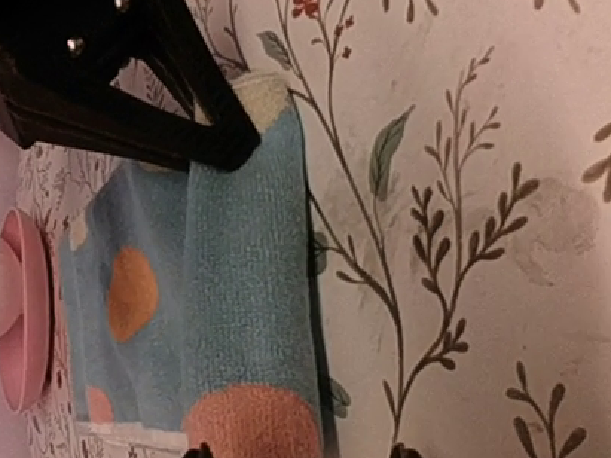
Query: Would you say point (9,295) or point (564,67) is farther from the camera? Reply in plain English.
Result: I'd go with point (9,295).
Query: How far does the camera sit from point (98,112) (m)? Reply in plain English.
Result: Looks like 0.136 metres.
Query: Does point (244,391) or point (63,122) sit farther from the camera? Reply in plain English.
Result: Point (63,122) sits farther back.
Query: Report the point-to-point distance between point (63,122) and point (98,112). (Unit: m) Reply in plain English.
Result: 0.020 metres or so.
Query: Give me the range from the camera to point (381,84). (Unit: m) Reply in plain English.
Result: Depth: 0.141 metres.
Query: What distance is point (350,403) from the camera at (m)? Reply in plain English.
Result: 0.141 metres from the camera.
